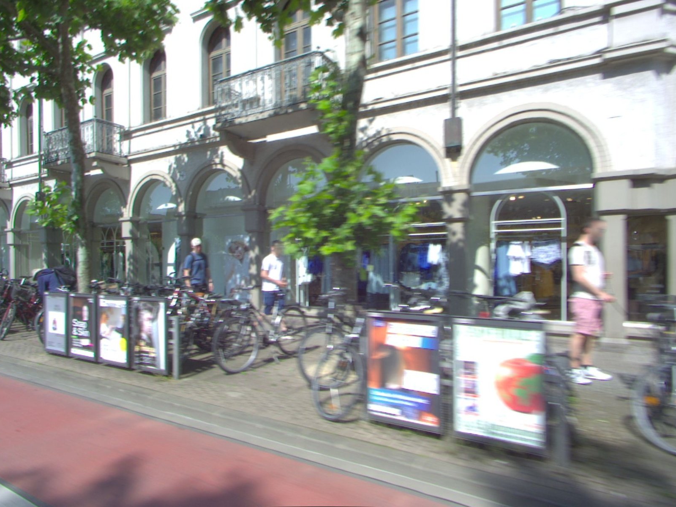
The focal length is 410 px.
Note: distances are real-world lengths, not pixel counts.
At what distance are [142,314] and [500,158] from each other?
6.89 m

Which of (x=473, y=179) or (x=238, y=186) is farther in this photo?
(x=238, y=186)

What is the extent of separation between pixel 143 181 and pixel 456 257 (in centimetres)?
953

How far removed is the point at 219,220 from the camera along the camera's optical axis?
1279 centimetres

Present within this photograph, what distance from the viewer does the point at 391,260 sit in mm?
9639

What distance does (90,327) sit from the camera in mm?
5780

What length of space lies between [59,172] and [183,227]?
6697mm

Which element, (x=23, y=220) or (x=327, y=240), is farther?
(x=23, y=220)

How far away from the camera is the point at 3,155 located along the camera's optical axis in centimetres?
1750

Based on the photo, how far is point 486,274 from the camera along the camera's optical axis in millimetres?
9301

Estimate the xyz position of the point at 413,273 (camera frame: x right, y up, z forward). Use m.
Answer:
(1.75, -0.45, 9.73)

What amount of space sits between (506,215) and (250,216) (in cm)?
985

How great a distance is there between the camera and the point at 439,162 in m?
8.15

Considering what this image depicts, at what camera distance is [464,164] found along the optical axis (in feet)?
26.0

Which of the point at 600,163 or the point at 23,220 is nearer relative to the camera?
the point at 600,163

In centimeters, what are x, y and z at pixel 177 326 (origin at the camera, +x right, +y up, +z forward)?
(-198, -87, 502)

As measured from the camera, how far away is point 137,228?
12.8 meters

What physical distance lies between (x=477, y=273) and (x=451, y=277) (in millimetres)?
1492

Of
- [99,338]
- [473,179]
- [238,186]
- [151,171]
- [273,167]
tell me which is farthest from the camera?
[151,171]

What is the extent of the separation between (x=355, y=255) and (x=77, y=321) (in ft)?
14.4

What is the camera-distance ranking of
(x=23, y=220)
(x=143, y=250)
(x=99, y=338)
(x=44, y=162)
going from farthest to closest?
1. (x=23, y=220)
2. (x=44, y=162)
3. (x=143, y=250)
4. (x=99, y=338)

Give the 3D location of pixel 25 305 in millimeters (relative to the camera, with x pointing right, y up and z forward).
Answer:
(-6302, -1009, 8115)

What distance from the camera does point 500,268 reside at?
861cm
